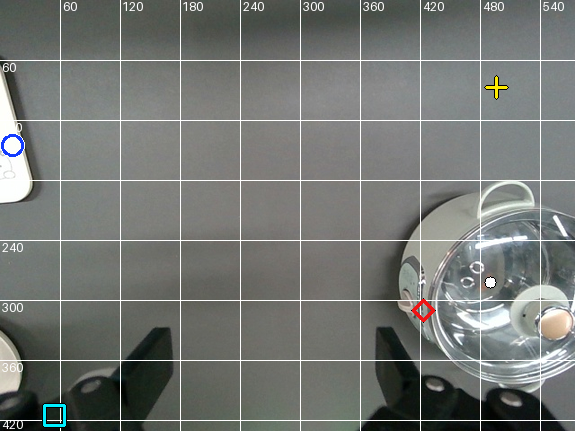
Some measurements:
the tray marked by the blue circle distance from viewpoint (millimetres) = 523
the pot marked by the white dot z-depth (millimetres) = 510
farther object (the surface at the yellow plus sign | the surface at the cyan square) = surface at the yellow plus sign
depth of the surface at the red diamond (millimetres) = 455
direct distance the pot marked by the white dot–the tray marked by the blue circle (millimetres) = 747
